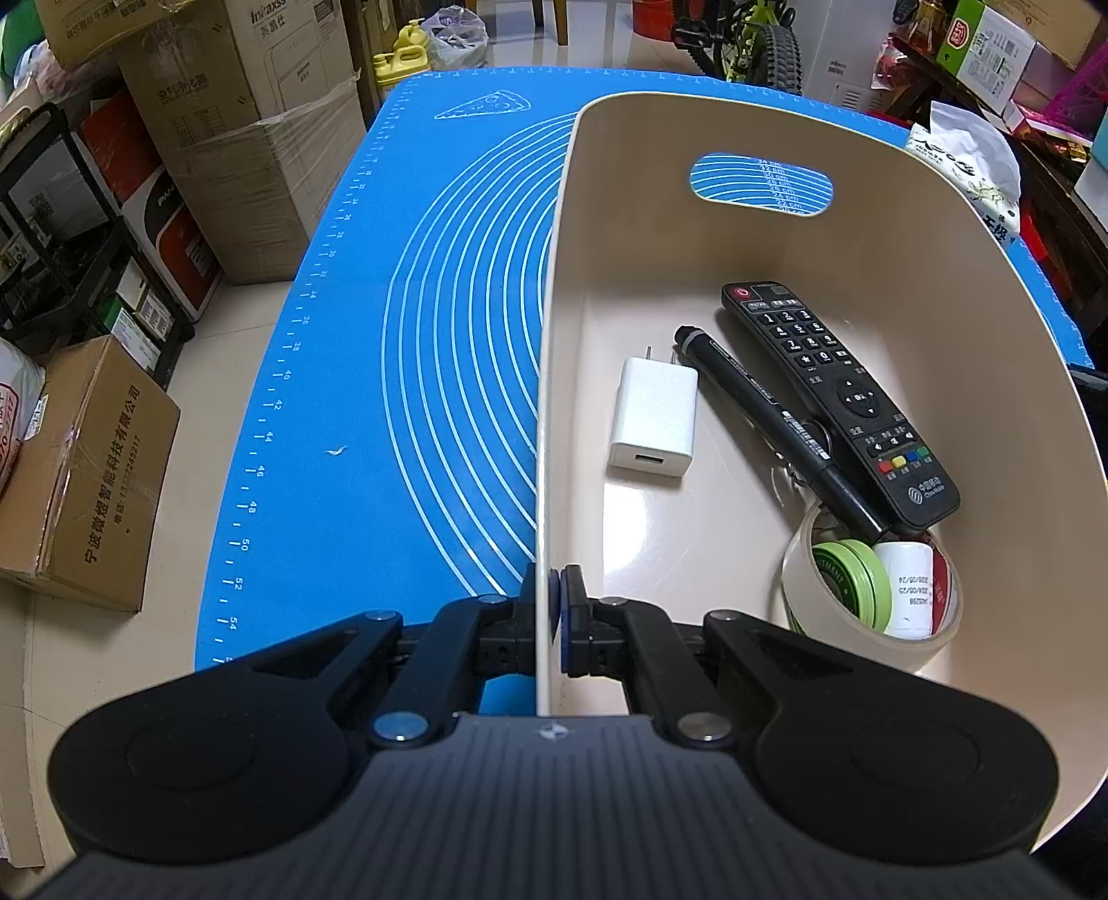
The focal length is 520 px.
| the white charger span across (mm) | 36 |
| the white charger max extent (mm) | 51 |
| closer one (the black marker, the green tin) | green tin |
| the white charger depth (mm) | 222 |
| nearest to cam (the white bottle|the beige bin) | white bottle |
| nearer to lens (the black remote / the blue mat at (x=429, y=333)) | black remote |
